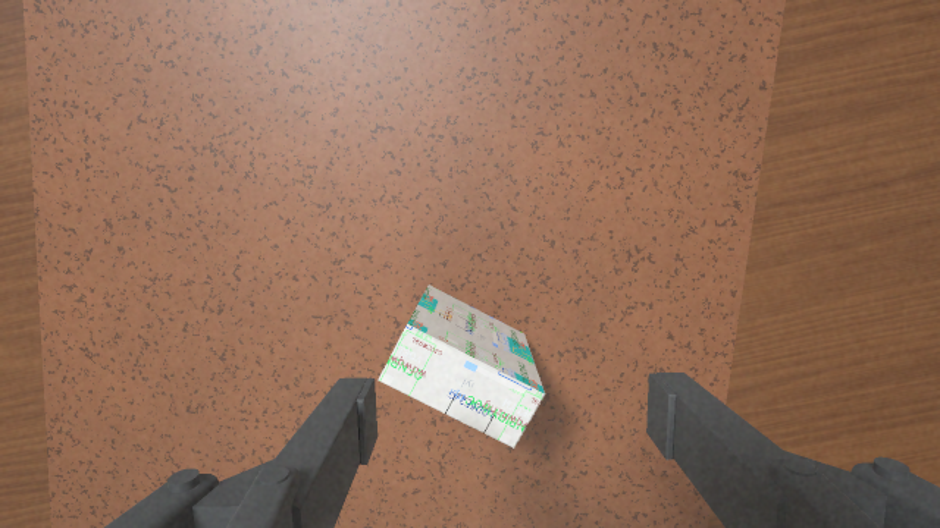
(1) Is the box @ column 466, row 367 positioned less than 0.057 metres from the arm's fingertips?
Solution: no
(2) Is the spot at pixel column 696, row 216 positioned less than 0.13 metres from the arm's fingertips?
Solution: no
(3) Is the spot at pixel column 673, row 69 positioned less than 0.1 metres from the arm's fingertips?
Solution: no
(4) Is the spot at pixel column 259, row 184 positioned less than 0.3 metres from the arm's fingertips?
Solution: yes
